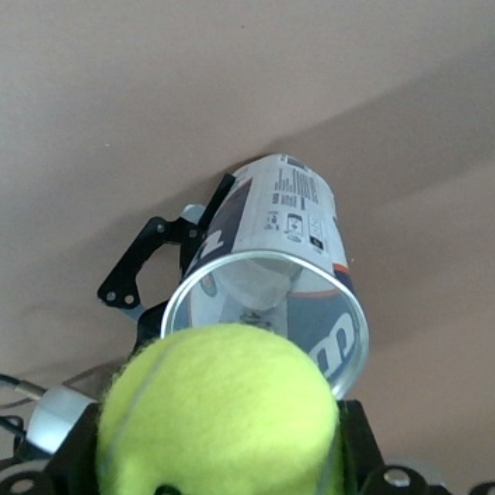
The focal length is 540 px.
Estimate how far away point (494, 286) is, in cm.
43.4
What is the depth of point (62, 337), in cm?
45.2
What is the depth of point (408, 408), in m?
0.49
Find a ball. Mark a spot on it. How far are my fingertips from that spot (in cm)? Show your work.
Where the fingertips would meet: at (224, 422), depth ≈ 16.4 cm
Ball: at (219, 438), depth ≈ 12.2 cm
Forward = object depth − fingertip depth = 12.2 − 16.4 = -4.2 cm
Right of the fingertips ≈ 0.2 cm
Down from the fingertips ≈ -1.2 cm
Total distance = √(forward² + right² + down²) = √((-4.2)² + 0.2² + (-1.2)²) = 4.4 cm
